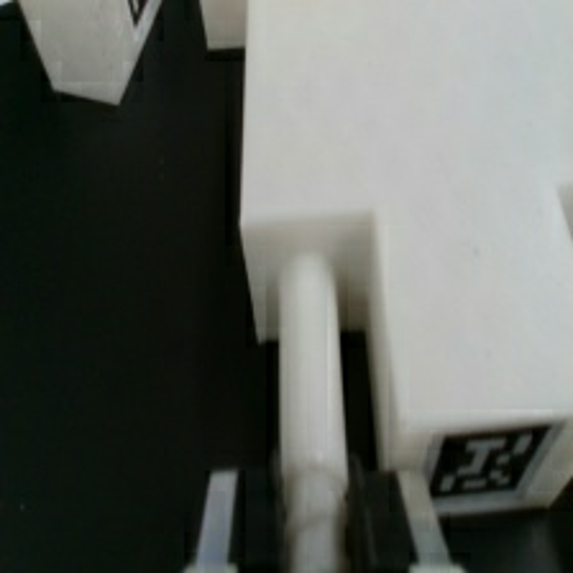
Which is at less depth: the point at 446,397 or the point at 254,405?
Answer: point at 446,397
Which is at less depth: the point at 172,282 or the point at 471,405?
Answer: point at 471,405
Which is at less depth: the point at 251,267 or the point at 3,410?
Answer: point at 251,267
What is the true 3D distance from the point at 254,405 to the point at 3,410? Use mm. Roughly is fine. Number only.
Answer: 72
